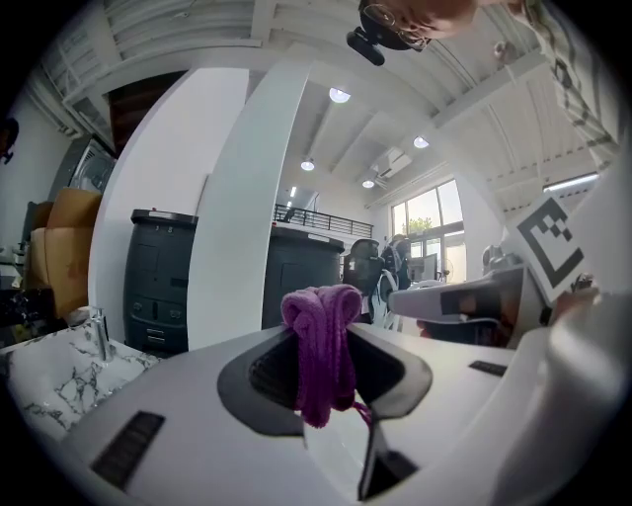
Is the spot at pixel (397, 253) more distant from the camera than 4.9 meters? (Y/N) N
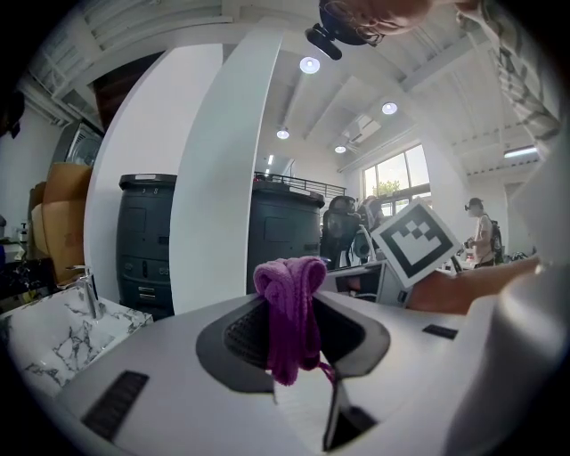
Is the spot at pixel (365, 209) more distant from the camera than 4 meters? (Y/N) N
